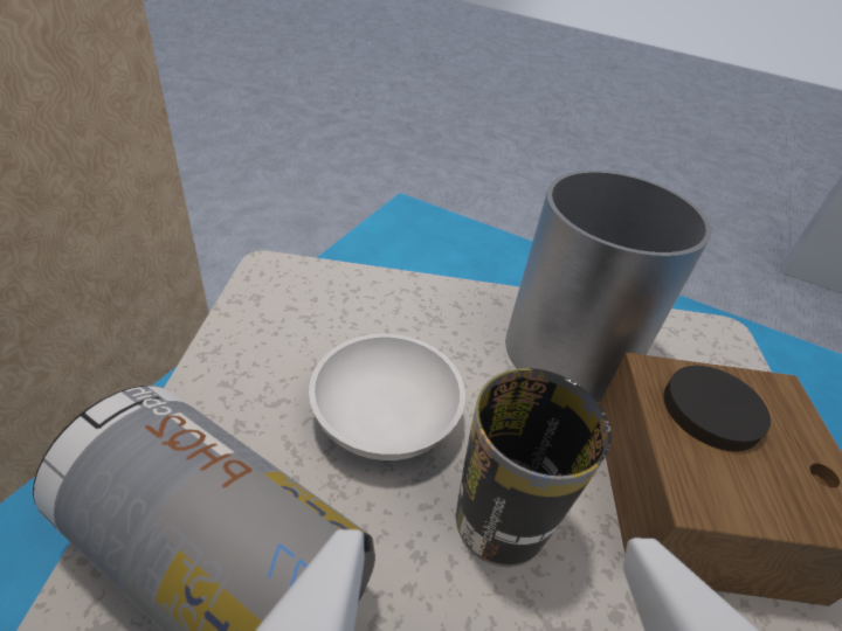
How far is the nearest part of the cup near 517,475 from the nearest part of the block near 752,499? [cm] ~3.5 centimeters
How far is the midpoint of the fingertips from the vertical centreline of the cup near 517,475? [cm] ~7.3 centimeters
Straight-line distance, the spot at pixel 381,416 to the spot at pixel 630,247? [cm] ~18.7 centimeters
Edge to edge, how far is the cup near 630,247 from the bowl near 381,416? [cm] ~5.0 centimeters
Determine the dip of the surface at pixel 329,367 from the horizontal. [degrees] ~70 deg
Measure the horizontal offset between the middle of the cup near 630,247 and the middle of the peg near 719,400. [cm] ~9.4 centimeters
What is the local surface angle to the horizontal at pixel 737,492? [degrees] ~0 deg
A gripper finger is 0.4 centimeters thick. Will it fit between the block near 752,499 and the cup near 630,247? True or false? true
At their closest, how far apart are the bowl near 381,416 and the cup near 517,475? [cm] ~1.9 centimeters
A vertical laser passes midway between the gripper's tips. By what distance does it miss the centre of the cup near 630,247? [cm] ~20.9 centimeters
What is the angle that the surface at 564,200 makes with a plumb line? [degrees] ~0 deg
